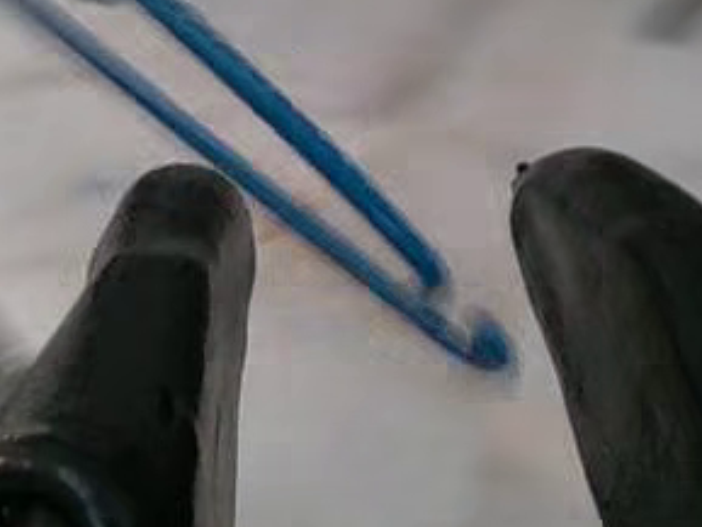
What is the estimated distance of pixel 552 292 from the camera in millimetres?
93

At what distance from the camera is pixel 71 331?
0.239 ft

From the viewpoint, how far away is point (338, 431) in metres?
0.856

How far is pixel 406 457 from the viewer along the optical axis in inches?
33.20

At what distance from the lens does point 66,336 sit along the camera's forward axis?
73 mm

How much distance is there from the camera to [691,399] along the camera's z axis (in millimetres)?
67

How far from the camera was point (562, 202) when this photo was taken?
93 mm
